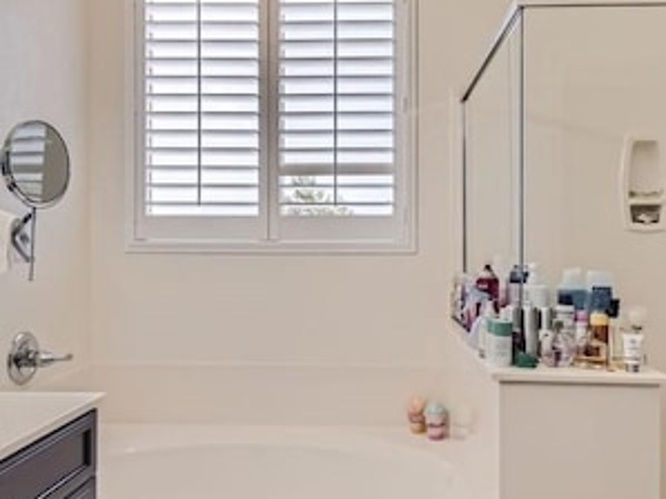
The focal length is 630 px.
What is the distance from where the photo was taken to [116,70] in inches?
99.4

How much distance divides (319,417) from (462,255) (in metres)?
0.84

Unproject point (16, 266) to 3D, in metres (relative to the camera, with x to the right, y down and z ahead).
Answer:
(-1.02, 0.05, 2.07)

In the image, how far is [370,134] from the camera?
245 cm

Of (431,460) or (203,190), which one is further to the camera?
(203,190)

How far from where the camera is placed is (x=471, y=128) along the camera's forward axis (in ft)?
7.64

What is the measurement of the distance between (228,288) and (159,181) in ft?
1.66

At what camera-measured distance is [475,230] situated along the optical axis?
226 centimetres

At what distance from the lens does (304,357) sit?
8.14 ft

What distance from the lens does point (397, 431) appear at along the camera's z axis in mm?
2394

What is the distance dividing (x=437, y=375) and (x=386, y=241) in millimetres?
556

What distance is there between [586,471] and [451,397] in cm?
92

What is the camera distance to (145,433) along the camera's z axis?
2.39 m

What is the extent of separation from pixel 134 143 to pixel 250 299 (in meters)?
0.77

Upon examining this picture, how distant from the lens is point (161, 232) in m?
2.52

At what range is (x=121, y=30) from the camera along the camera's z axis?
252 centimetres

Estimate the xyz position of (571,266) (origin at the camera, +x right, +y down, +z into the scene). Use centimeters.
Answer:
(82, 6, 212)

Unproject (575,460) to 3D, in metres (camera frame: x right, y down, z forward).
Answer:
(0.55, 0.48, 1.40)

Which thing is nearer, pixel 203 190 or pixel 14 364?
pixel 14 364

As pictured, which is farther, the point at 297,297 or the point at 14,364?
the point at 297,297

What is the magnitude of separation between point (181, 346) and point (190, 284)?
249 mm
